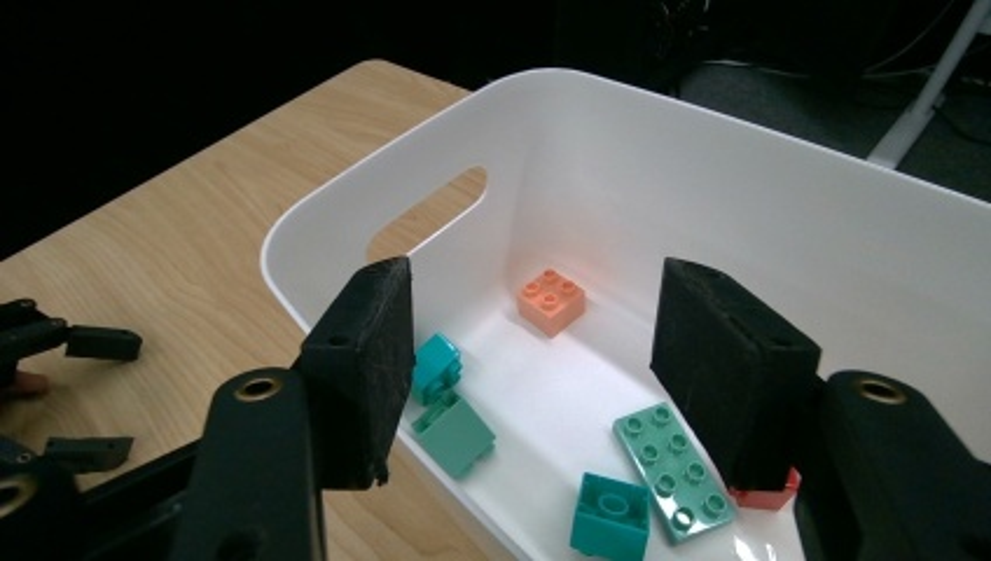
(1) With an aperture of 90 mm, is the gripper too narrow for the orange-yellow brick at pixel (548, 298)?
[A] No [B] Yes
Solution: A
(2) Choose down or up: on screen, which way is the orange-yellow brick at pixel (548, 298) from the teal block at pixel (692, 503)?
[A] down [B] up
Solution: B
